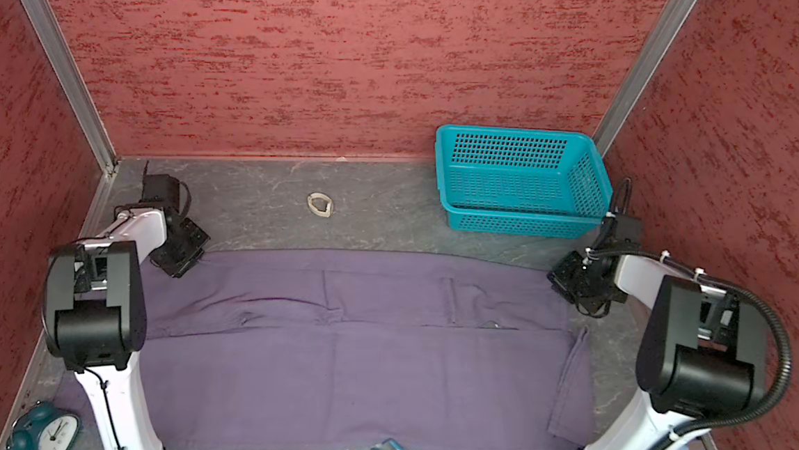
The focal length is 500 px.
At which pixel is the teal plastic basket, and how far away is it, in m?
(493, 180), 1.205 m
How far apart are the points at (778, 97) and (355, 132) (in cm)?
75.7
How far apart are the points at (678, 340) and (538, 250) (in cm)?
58.1
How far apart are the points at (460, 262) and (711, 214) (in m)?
0.444
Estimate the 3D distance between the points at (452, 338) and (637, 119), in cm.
64.5
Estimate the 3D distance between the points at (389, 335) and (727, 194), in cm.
62.7
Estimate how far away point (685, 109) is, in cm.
95.8
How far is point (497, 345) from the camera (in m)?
0.944
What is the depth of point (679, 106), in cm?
97.3
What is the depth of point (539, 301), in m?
0.990
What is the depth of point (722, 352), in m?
0.514
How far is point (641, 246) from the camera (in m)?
0.793
